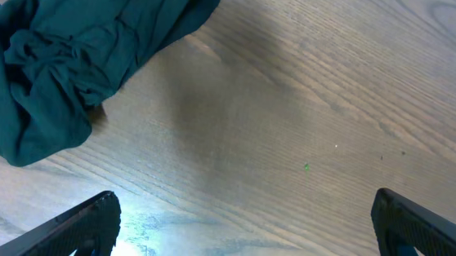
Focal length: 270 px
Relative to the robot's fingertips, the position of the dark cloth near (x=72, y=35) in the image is higher.
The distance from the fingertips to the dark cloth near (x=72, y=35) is 24.5 cm.
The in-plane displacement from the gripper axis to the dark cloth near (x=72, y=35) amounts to 16.0 cm left and 2.6 cm up.
